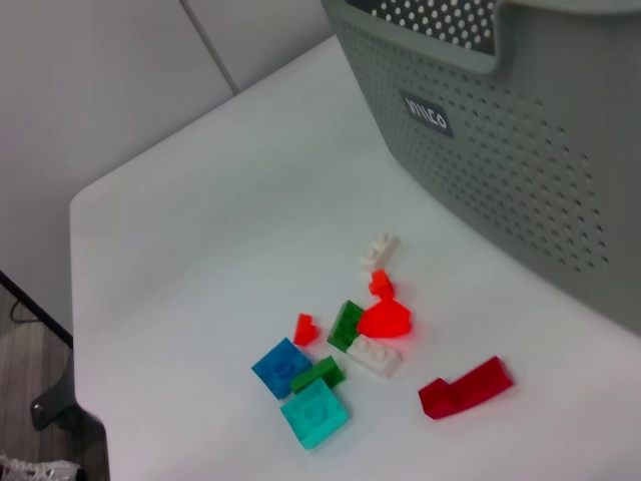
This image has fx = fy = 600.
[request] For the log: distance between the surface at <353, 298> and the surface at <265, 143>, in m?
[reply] 0.286 m.
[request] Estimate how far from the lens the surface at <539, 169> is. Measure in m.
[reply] 0.289 m.
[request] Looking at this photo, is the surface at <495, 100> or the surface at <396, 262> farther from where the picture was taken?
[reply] The surface at <396, 262>.
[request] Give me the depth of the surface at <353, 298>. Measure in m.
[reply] 0.433 m.
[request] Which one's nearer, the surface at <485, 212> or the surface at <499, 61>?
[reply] The surface at <499, 61>.
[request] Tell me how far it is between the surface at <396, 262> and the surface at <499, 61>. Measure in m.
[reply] 0.209 m.
